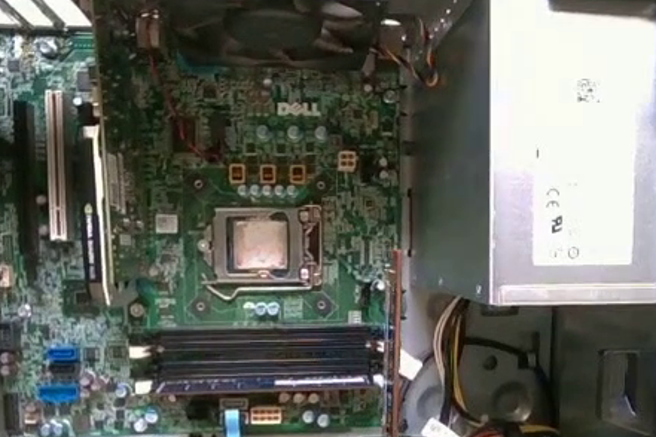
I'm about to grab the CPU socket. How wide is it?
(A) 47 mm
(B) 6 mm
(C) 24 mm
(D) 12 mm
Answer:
A
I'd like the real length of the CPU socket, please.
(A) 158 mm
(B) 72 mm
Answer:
B
